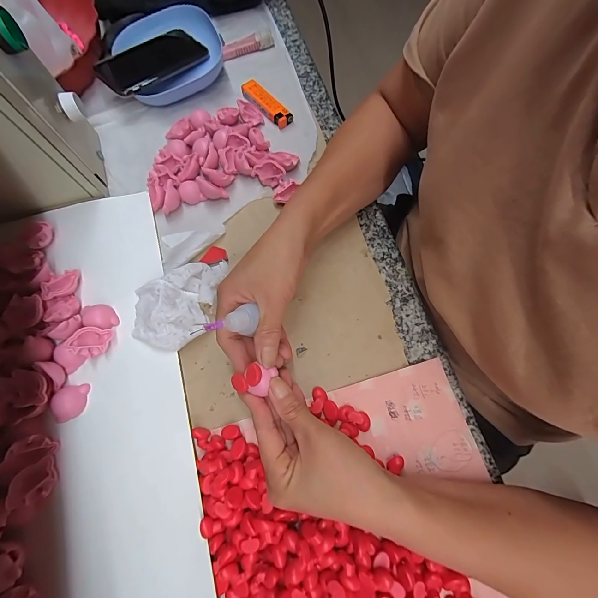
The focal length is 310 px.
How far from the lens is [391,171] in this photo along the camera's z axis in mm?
338

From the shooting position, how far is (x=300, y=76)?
1.381 feet

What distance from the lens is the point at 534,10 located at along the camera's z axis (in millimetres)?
168

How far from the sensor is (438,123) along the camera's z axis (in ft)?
0.78

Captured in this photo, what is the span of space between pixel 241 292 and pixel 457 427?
0.777 feet

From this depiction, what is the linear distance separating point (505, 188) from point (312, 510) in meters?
0.26

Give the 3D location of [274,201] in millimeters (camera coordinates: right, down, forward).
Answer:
(-29, -114, 360)

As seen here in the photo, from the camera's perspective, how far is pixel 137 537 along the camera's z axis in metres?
0.27

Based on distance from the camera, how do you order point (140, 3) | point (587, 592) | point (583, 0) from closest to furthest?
point (583, 0) < point (587, 592) < point (140, 3)

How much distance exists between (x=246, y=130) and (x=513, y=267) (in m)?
0.32

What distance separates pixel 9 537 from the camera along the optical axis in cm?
24.0

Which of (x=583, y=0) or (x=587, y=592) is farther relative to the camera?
(x=587, y=592)

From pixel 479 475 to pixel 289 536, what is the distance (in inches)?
6.98

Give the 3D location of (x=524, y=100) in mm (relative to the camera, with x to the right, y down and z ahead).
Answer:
(136, -120, 184)

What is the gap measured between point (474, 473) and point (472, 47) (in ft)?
1.09

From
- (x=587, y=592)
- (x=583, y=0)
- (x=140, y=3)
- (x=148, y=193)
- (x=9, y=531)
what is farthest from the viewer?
(x=140, y=3)

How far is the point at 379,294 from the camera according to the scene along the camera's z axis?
330mm

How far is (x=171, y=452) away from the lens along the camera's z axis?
0.29 metres

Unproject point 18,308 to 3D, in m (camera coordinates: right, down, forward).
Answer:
(-0.261, 0.009, 0.285)

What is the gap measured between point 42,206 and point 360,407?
1.322 ft

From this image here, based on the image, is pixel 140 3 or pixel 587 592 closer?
pixel 587 592

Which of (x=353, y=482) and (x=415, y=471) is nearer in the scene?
(x=353, y=482)

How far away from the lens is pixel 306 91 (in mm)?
413
